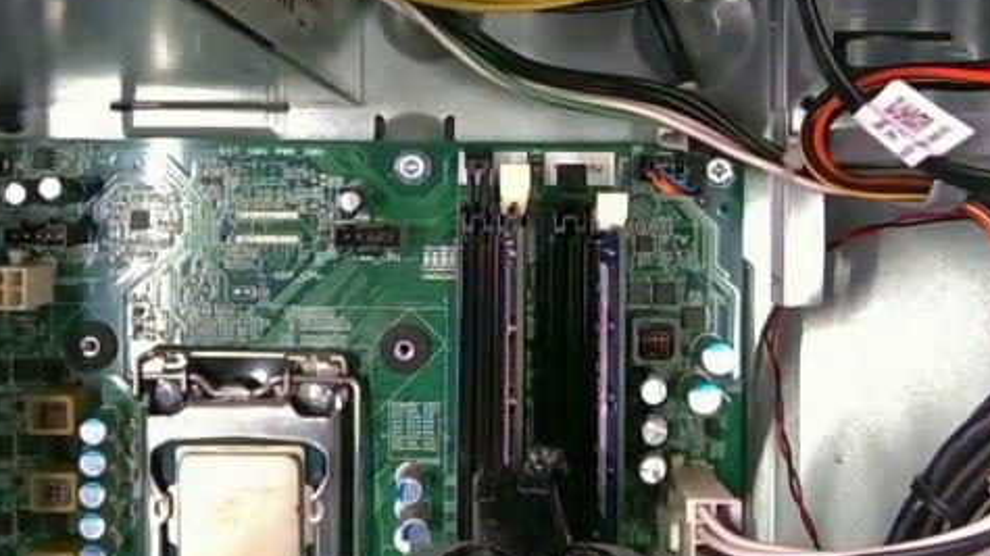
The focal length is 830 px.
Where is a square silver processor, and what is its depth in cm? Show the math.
Position in the image: (238, 527)
Edge pixels: (174, 514), (305, 514)
Span in pixels = 305 - 174 = 131 px
Actual span: about 3.0 cm
Depth = focal length * actual span / span in pixels = 830 * 3.0 / 131 = 19.0 cm
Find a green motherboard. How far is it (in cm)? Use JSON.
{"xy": [121, 382], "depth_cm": 19.5}
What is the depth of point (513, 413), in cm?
18.6
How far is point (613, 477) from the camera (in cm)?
18.2
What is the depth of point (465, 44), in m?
0.187
